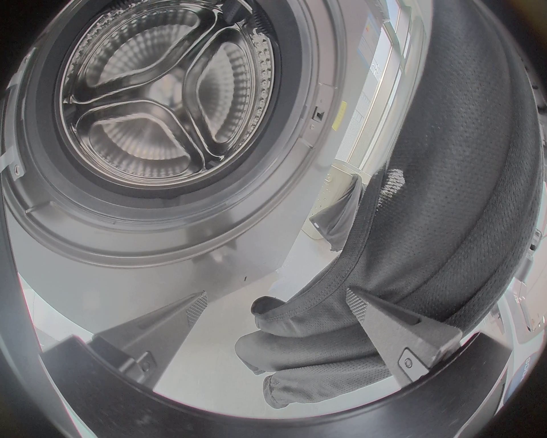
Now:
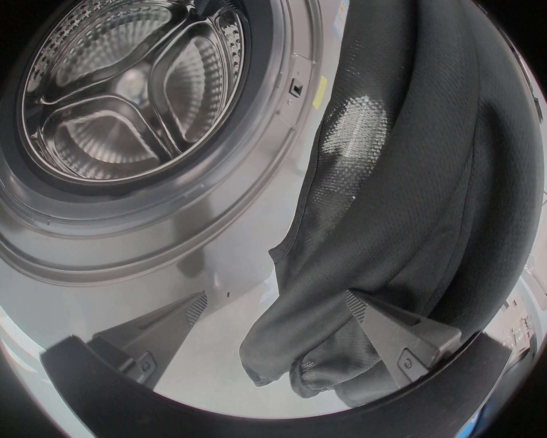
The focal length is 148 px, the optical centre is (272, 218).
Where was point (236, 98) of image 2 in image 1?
[265, 122]
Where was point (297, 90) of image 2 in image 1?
[319, 116]
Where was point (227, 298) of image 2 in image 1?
[243, 282]
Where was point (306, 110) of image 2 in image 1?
[325, 131]
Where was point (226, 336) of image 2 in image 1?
[239, 314]
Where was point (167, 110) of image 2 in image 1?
[200, 115]
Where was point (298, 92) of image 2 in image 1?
[320, 118]
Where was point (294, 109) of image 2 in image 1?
[315, 133]
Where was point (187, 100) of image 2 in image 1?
[217, 103]
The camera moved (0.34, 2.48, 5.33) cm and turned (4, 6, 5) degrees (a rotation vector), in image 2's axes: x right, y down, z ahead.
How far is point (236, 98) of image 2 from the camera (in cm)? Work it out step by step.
Same point in image 1: (265, 122)
Lens distortion: too large to triangulate
Depth ≈ 16.9 cm
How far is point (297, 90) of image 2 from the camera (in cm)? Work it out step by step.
Same point in image 1: (319, 116)
Lens distortion: too large to triangulate
Depth ≈ 16.4 cm
